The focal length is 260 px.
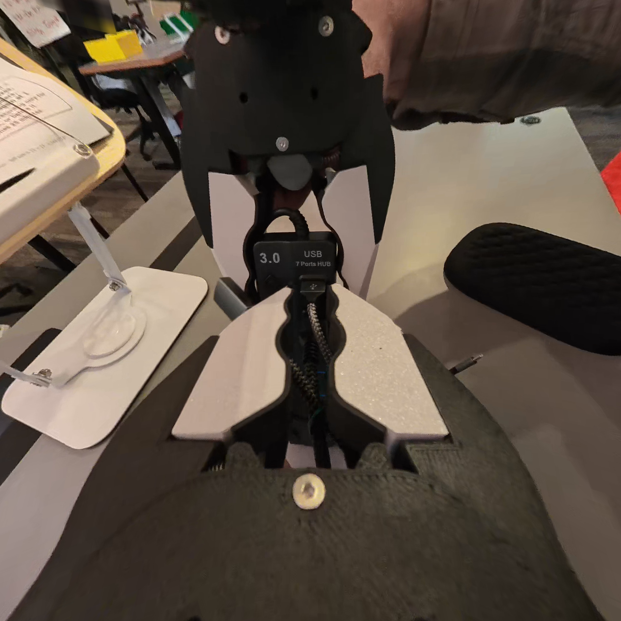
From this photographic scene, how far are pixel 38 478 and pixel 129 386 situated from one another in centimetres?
10.3

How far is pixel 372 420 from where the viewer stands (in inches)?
2.56

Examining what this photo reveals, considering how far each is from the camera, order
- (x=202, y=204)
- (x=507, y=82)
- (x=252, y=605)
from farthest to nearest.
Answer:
(x=507, y=82), (x=202, y=204), (x=252, y=605)

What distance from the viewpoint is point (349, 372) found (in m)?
0.078

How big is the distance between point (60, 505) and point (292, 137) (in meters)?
0.345

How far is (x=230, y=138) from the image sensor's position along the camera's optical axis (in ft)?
0.391

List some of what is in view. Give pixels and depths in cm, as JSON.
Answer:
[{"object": "plug", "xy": [312, 287], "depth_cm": 13.7}]

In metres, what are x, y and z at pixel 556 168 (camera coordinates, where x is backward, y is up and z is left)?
(-0.402, 0.219, -0.379)

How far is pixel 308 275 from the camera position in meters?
0.145

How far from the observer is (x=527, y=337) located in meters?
0.257

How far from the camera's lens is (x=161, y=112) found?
2158 millimetres

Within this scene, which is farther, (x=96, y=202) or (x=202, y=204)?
(x=96, y=202)

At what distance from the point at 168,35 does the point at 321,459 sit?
321.1 centimetres

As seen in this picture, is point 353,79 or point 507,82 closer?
point 353,79

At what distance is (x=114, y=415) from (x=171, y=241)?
0.283 m

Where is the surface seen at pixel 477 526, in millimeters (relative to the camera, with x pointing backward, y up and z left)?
(-45, -37, -29)

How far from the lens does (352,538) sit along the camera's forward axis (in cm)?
4.3

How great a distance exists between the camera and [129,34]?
5.704ft
